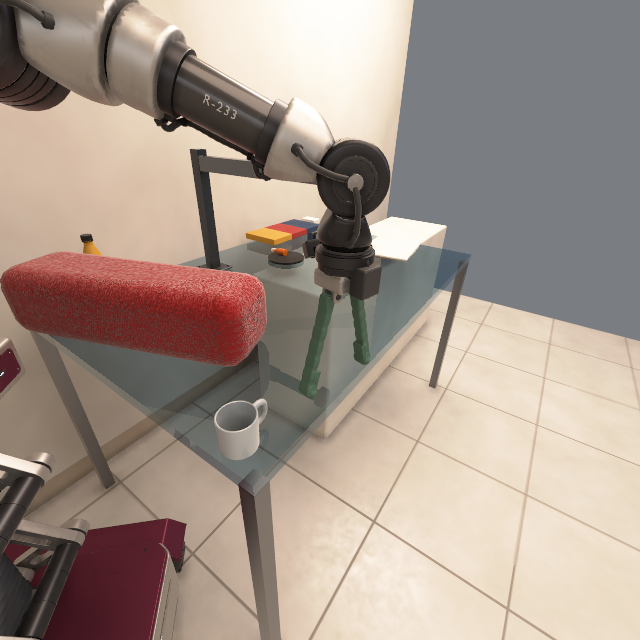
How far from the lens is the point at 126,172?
1145mm

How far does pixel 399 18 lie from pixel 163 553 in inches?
122.13

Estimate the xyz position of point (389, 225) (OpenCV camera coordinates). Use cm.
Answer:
(44.7, -60.7, 215.8)

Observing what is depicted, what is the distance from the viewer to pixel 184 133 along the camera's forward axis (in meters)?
1.27

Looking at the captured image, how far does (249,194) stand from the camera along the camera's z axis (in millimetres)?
1625

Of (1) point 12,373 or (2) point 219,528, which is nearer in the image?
(1) point 12,373

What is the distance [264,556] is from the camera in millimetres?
636

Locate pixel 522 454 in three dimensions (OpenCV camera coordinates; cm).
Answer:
(91.2, 60.6, 151.2)

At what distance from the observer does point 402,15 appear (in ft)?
7.41

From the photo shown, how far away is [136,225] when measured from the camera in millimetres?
1226

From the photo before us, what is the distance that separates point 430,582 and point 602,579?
568mm

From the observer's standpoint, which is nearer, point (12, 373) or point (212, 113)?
point (212, 113)

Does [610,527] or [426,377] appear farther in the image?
[426,377]

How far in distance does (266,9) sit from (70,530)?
6.248 feet

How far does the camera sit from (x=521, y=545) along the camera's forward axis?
1.18 meters

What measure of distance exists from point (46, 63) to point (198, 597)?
1.30m

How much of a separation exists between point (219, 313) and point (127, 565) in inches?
28.65

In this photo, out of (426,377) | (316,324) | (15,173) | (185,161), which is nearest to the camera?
(316,324)

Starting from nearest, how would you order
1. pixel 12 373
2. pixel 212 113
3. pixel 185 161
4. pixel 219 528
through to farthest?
pixel 212 113 < pixel 12 373 < pixel 219 528 < pixel 185 161

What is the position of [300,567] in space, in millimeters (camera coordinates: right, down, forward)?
(-64, 810, 1098)

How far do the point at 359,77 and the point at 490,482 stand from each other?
2.32 m

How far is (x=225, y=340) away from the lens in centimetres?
69.3

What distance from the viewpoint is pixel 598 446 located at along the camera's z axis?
156.4cm
